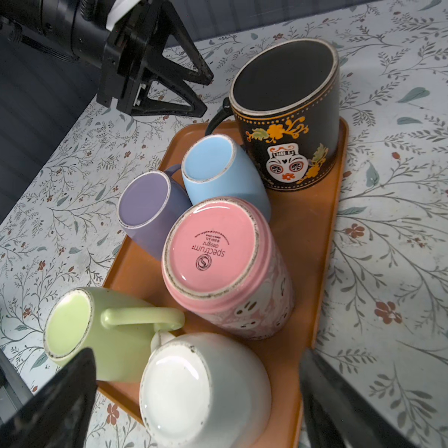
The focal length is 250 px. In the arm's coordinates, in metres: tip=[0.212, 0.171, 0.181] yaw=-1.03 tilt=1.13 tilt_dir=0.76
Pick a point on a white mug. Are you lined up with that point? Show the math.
White mug: at (204, 395)
Spot straight below the gripper: (274, 386)
Gap right in the image ≈ -0.026 m
Gap up in the image ≈ -0.008 m
Image right, in the arm's axes = (cos(yaw), sin(yaw)) = (cos(-1.03), sin(-1.03)) = (0.515, -0.857)
Image up, in the arm's axes = (-sin(yaw), cos(yaw)) = (0.857, 0.515)
Move = gap right × image right + gap up × image up = -0.026 × (0.515, -0.857) + (-0.008) × (0.857, 0.515) = (-0.020, 0.018) m
New position = tip + move = (0.212, 0.171) + (-0.020, 0.018) = (0.192, 0.189) m
Distance to move = √((-0.020)² + 0.018²) = 0.027 m
Lined up (within 0.02 m)? 0.027 ≥ 0.02, so no
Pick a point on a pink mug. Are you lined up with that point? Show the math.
Pink mug: at (226, 277)
Spot straight below the gripper: (274, 386)
Gap right in the image ≈ -0.002 m
Gap up in the image ≈ 0.053 m
Image right, in the arm's axes = (cos(yaw), sin(yaw)) = (cos(-1.03), sin(-1.03)) = (0.515, -0.857)
Image up, in the arm's axes = (-sin(yaw), cos(yaw)) = (0.857, 0.515)
Move = gap right × image right + gap up × image up = -0.002 × (0.515, -0.857) + 0.053 × (0.857, 0.515) = (0.044, 0.029) m
New position = tip + move = (0.212, 0.171) + (0.044, 0.029) = (0.256, 0.200) m
Distance to move = √(0.044² + 0.029²) = 0.053 m
Lined up (within 0.02 m)? 0.053 ≥ 0.02, so no
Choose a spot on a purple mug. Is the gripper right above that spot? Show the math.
Purple mug: at (154, 201)
Spot straight below the gripper: (274, 386)
Gap right in the image ≈ -0.087 m
Gap up in the image ≈ 0.161 m
Image right, in the arm's axes = (cos(yaw), sin(yaw)) = (cos(-1.03), sin(-1.03)) = (0.515, -0.857)
Image up, in the arm's axes = (-sin(yaw), cos(yaw)) = (0.857, 0.515)
Move = gap right × image right + gap up × image up = -0.087 × (0.515, -0.857) + 0.161 × (0.857, 0.515) = (0.093, 0.157) m
New position = tip + move = (0.212, 0.171) + (0.093, 0.157) = (0.305, 0.328) m
Distance to move = √(0.093² + 0.157²) = 0.182 m
Lined up (within 0.02 m)? 0.182 ≥ 0.02, so no
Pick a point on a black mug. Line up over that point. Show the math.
Black mug: at (283, 98)
Spot straight below the gripper: (274, 386)
Gap right in the image ≈ 0.065 m
Gap up in the image ≈ 0.201 m
Image right, in the arm's axes = (cos(yaw), sin(yaw)) = (cos(-1.03), sin(-1.03)) = (0.515, -0.857)
Image up, in the arm's axes = (-sin(yaw), cos(yaw)) = (0.857, 0.515)
Move = gap right × image right + gap up × image up = 0.065 × (0.515, -0.857) + 0.201 × (0.857, 0.515) = (0.206, 0.048) m
New position = tip + move = (0.212, 0.171) + (0.206, 0.048) = (0.418, 0.219) m
Distance to move = √(0.206² + 0.048²) = 0.212 m
Lined up to begin with (within 0.02 m)? 0.212 ≥ 0.02, so no
